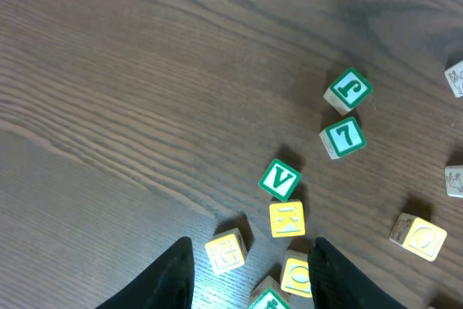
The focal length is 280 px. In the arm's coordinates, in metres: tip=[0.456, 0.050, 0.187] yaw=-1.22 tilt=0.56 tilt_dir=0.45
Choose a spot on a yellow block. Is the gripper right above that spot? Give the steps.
Yellow block: pixel (285, 211)
Where the gripper would land: (259, 206)
Gap right in the picture ≈ 0.025 m
Gap up in the picture ≈ -0.002 m
Picture right, in the arm's axes = (cos(yaw), sin(yaw)) = (cos(-1.22), sin(-1.22)) = (0.344, -0.939)
Picture up, in the arm's axes = (-sin(yaw), cos(yaw)) = (0.939, 0.344)
Move = gap right * picture right + gap up * picture up = 0.025 * (0.344, -0.939) + (-0.002) * (0.939, 0.344) = (0.007, -0.024) m
New position = tip + move = (0.456, 0.050) + (0.007, -0.024) = (0.463, 0.026) m
Length of the move = sqrt(0.007^2 + (-0.024)^2) = 0.025 m
Lined up (within 0.02 m)? 0.025 >= 0.02, so no
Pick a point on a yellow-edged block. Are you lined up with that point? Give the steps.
Yellow-edged block: pixel (226, 250)
Where the gripper would land: (259, 206)
Gap right in the picture ≈ -0.029 m
Gap up in the picture ≈ -0.037 m
Picture right, in the arm's axes = (cos(yaw), sin(yaw)) = (cos(-1.22), sin(-1.22)) = (0.344, -0.939)
Picture up, in the arm's axes = (-sin(yaw), cos(yaw)) = (0.939, 0.344)
Move = gap right * picture right + gap up * picture up = -0.029 * (0.344, -0.939) + (-0.037) * (0.939, 0.344) = (-0.045, 0.015) m
New position = tip + move = (0.456, 0.050) + (-0.045, 0.015) = (0.411, 0.065) m
Length of the move = sqrt((-0.045)^2 + 0.015^2) = 0.047 m
Lined up (within 0.02 m)? 0.047 >= 0.02, so no
